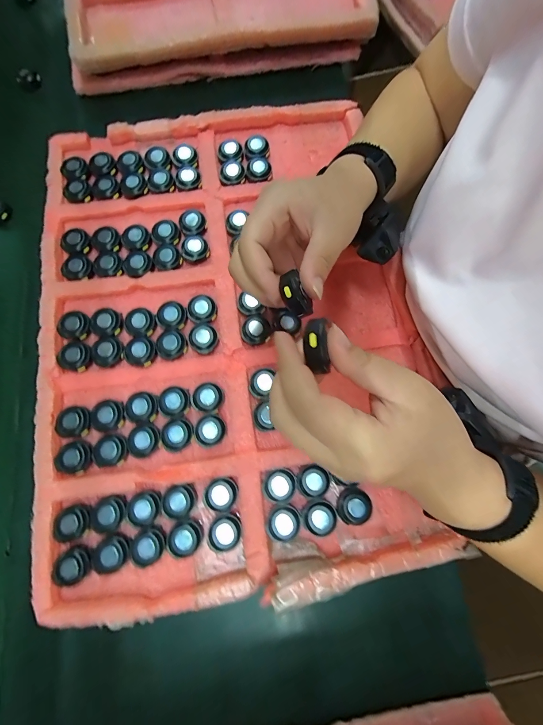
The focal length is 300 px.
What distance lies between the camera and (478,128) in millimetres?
213

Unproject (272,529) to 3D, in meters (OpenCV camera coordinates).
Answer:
(0.001, 0.144, 0.259)

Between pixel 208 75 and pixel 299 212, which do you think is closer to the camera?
pixel 299 212

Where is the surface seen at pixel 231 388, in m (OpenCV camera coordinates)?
(-0.039, 0.025, 0.289)

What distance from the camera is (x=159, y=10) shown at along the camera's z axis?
15.05 inches

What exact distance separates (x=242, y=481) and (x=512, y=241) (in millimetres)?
274

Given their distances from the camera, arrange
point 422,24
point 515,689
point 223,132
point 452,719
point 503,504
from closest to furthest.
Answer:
point 503,504 → point 452,719 → point 223,132 → point 515,689 → point 422,24

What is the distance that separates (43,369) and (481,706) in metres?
0.477

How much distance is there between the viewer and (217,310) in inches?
12.06

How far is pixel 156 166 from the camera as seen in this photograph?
346 mm

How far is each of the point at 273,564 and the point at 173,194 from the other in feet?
1.270

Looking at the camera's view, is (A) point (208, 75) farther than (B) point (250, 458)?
Yes

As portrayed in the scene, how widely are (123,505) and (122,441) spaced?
2.17 inches

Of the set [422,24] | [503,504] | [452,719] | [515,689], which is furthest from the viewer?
[422,24]

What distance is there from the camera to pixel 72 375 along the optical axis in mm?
292

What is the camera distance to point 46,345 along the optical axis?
29.3 centimetres

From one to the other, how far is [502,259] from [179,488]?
309 millimetres

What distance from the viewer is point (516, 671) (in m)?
0.487

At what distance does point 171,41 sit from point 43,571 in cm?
57.2

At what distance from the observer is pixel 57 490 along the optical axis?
0.263 meters

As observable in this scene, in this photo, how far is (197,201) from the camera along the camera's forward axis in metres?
0.338

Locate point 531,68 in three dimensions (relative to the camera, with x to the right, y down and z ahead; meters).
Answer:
(0.159, -0.180, 0.183)
